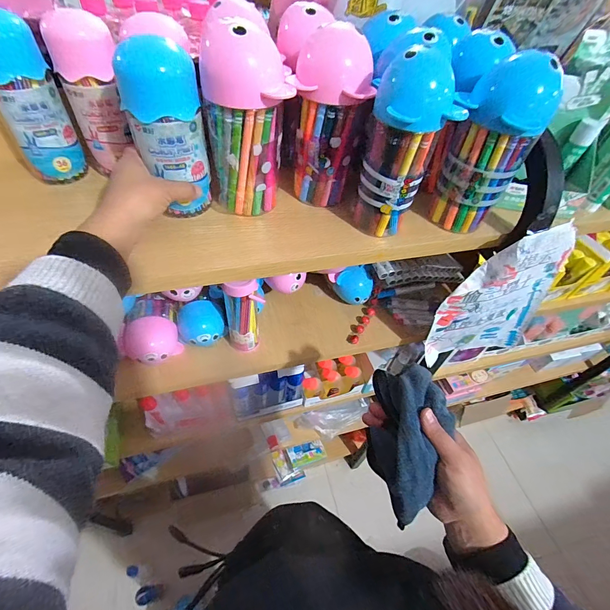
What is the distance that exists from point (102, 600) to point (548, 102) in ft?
5.089

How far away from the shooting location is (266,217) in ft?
1.482

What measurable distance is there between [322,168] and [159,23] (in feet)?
0.851

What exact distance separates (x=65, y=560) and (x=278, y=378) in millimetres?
480

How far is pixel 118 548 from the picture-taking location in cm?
104.6

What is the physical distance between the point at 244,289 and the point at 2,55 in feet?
1.195

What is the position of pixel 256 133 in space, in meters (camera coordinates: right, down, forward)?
(-0.055, -0.195, 0.372)

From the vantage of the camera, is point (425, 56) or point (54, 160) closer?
point (425, 56)

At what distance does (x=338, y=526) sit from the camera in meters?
0.513

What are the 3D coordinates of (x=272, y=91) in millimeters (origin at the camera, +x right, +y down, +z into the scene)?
(-34, -227, 348)

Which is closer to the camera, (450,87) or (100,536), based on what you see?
(450,87)

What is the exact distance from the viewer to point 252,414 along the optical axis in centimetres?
73.3

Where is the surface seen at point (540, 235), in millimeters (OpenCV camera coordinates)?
(317, -94, 443)

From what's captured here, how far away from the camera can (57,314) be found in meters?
0.249

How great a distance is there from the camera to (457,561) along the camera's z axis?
0.352 metres

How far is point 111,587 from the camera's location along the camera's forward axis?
3.337 ft

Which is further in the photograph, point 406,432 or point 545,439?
point 545,439

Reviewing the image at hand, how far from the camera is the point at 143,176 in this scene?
34.6 centimetres

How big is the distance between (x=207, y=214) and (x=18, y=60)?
0.825ft

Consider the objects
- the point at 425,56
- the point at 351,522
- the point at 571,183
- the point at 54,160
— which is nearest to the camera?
the point at 425,56

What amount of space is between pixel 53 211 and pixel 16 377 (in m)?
0.362

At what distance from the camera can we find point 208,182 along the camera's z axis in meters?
0.418

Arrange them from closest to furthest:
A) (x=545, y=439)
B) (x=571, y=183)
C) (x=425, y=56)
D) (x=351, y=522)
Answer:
(x=425, y=56) → (x=571, y=183) → (x=351, y=522) → (x=545, y=439)
